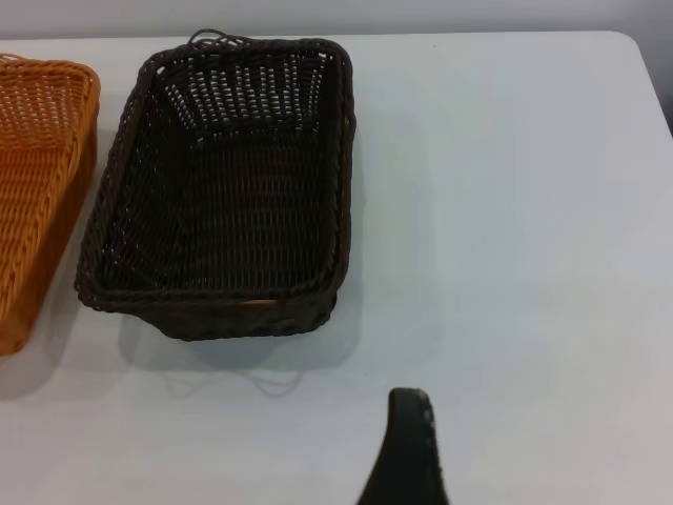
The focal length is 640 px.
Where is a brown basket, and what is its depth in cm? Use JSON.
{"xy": [218, 236], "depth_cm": 57.4}
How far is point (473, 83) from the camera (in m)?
0.68
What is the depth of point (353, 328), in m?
0.52
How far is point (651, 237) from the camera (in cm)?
56.2
